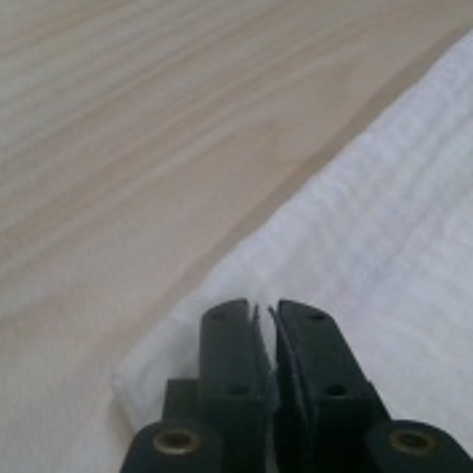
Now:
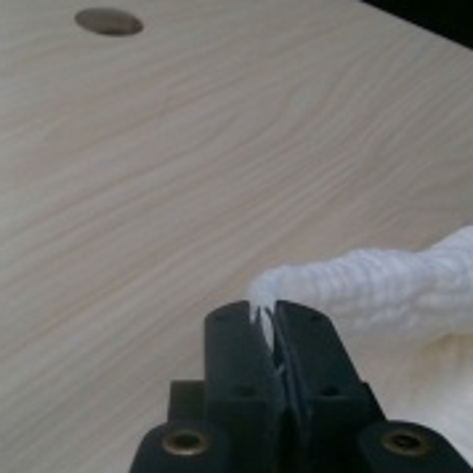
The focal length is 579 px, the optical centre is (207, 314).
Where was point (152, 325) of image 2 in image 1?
[177, 52]
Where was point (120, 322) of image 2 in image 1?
[132, 45]
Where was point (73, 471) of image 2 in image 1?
[65, 224]
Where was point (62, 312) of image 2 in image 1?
[48, 25]
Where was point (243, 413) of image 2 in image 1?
on the gripper
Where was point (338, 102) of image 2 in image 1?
out of view
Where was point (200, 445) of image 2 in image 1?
on the gripper
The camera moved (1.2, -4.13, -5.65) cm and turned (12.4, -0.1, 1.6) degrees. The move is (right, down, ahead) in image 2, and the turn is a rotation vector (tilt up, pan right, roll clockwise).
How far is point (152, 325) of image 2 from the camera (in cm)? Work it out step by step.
Match in image 1: (177, 52)
Lens distortion: small
With the camera's turn undone = (177, 52) rotated by (-12.4, 0.1, -1.6) degrees = (175, 192)
Shift in y = 192 - 325 = -133 px
Pixels from centre = 192 - 314 = -122 px
Depth = (focal length * move down - pixels from centre * move ahead) / shift = (579 * (-4.13) - (-122) * (-5.65)) / (-133) = (-2391.27 - 689.3) / (-133) = -3080.57 / (-133) = 23.2 cm
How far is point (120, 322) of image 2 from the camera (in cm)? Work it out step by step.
Match in image 1: (132, 45)
Lens distortion: small
With the camera's turn undone = (132, 45) rotated by (-12.4, 0.1, -1.6) degrees = (133, 187)
Shift in y = 187 - 322 = -135 px
Pixels from centre = 187 - 314 = -127 px
Depth = (focal length * move down - pixels from centre * move ahead) / shift = (579 * (-4.13) - (-127) * (-5.65)) / (-135) = (-2391.27 - 717.55) / (-135) = -3108.82 / (-135) = 23.0 cm
